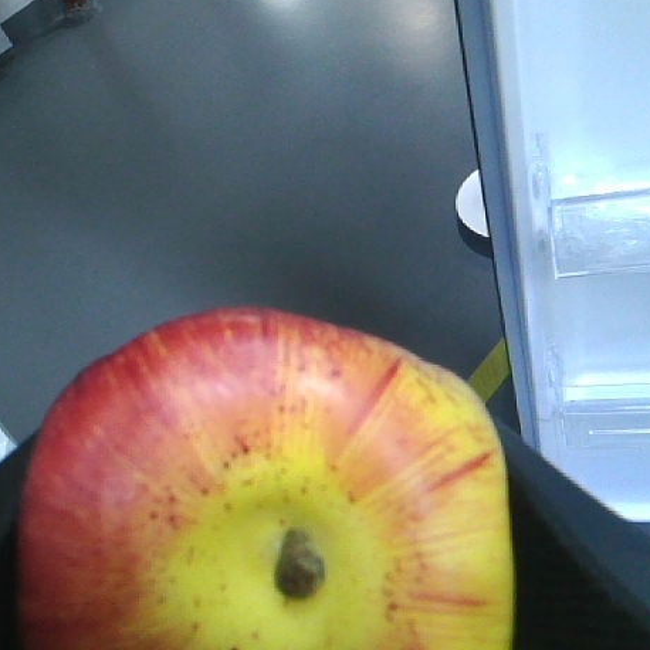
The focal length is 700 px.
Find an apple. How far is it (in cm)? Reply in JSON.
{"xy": [259, 478], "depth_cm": 8.2}
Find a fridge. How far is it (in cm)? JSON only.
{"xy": [602, 68], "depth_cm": 48.8}
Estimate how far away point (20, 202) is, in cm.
233.4
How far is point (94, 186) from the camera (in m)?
2.256
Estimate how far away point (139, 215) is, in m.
2.059
